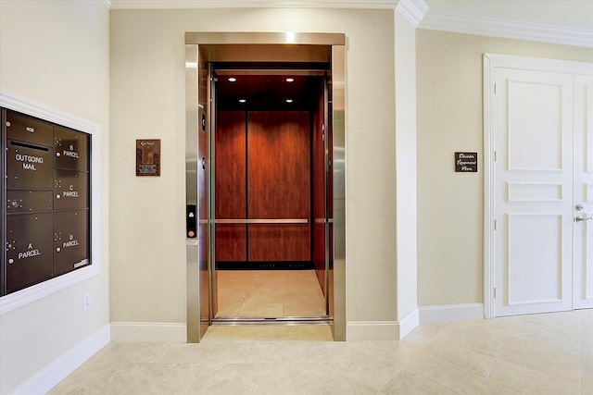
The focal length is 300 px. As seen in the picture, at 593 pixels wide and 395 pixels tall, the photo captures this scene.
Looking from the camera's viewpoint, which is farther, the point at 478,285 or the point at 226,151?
the point at 226,151

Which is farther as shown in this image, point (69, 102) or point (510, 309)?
point (510, 309)

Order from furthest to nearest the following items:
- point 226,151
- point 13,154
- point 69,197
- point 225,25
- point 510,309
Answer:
point 226,151
point 510,309
point 225,25
point 69,197
point 13,154

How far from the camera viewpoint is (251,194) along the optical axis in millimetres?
4656

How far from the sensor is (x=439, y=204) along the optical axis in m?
2.76

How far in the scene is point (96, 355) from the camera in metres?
2.21

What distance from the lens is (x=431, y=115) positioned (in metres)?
2.74

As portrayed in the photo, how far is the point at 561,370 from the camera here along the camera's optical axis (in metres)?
2.03

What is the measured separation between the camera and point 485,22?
9.10ft

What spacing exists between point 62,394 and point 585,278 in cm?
451

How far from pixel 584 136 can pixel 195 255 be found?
154 inches

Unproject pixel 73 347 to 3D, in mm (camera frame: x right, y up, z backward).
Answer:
(-1510, -1017, -2039)

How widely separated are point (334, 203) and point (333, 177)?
219mm

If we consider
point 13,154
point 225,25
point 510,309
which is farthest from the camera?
point 510,309

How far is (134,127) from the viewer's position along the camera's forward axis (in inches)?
95.0

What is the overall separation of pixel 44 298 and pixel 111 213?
30.5 inches

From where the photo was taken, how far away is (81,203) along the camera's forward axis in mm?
2111

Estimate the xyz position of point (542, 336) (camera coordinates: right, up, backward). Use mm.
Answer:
(2044, -1155, -2500)

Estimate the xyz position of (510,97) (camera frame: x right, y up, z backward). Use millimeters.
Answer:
(2057, 960, -2885)

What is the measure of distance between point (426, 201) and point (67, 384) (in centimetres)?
298

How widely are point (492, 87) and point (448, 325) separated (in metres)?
2.24

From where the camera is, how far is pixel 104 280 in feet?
7.74

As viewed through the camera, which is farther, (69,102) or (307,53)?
(307,53)
